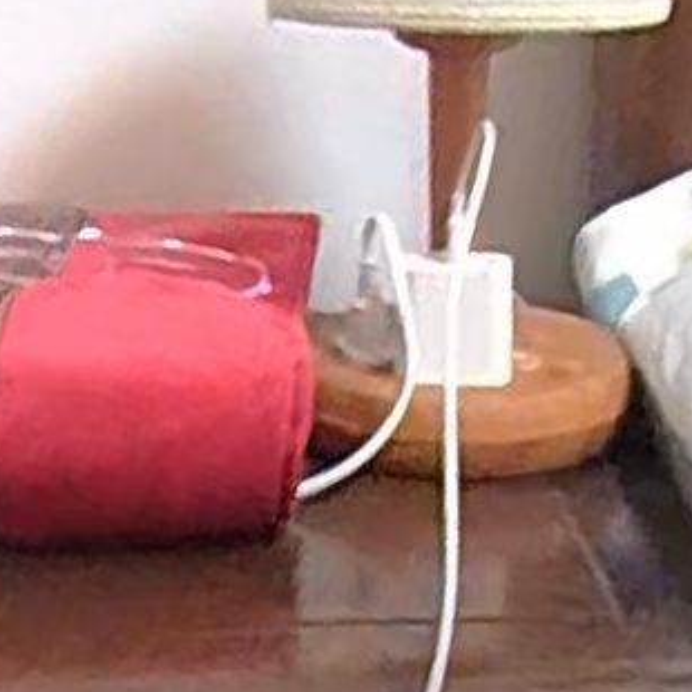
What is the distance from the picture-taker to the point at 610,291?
69.3 cm

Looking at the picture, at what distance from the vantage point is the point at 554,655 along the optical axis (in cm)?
48.5

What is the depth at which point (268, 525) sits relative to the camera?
53.8 centimetres

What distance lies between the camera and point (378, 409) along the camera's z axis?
0.599m

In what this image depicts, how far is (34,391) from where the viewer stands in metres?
0.516

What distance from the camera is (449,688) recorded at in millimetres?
465

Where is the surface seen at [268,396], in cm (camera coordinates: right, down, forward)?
(-2.4, 1.6, 51.7)

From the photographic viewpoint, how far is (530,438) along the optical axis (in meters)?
0.591

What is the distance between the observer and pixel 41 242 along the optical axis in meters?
0.603

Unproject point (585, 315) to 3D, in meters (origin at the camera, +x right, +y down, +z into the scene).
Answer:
(0.102, -0.013, 0.697)

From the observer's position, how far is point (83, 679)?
1.573ft

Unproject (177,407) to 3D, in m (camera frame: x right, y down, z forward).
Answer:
(-0.052, 0.019, 0.513)
